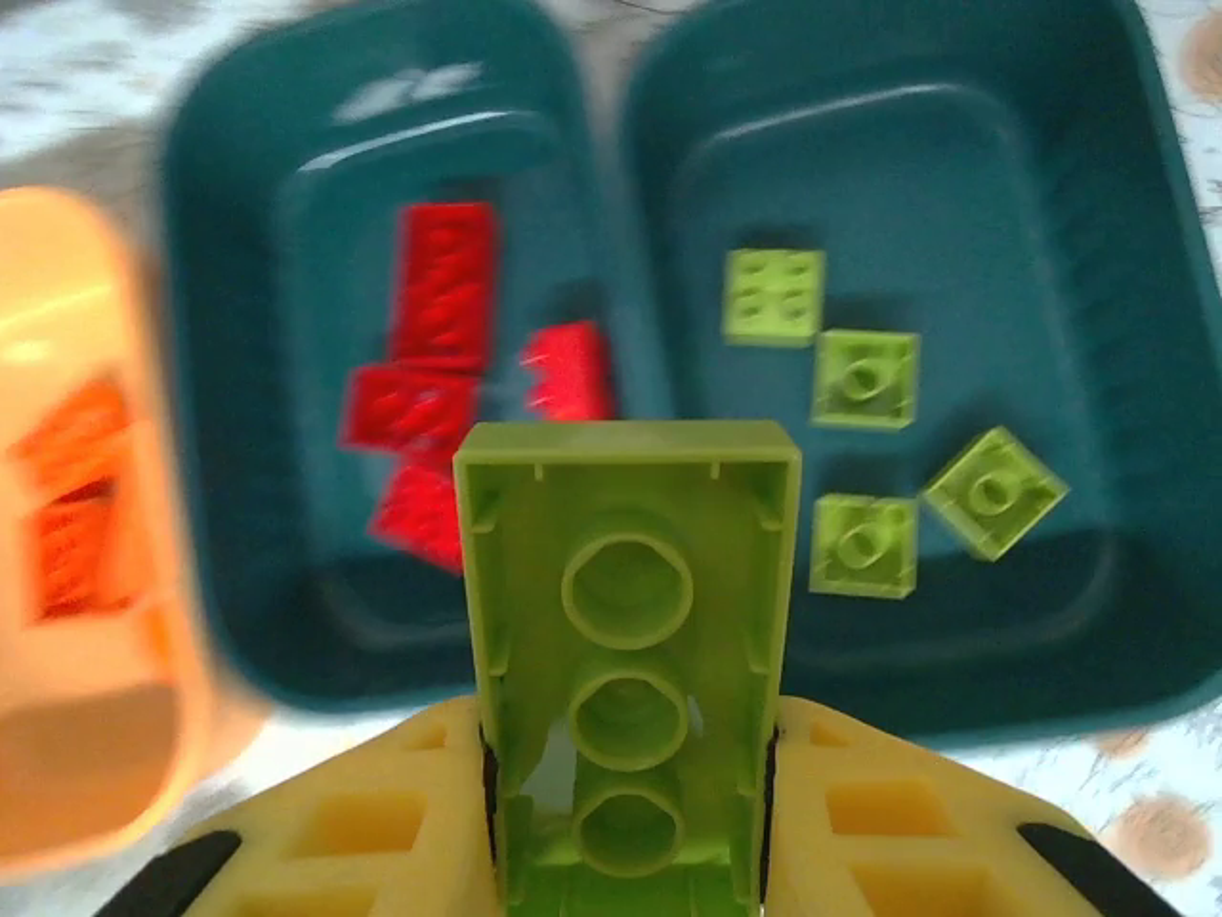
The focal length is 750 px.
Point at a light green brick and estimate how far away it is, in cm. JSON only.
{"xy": [995, 491], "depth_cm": 25.4}
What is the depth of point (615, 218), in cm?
23.7
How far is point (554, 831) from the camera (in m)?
0.094
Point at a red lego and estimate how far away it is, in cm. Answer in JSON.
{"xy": [447, 239], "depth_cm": 29.2}
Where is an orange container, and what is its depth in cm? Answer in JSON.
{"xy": [117, 711], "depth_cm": 31.8}
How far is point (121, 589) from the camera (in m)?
0.301
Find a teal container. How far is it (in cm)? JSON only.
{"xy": [978, 161], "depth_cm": 28.2}
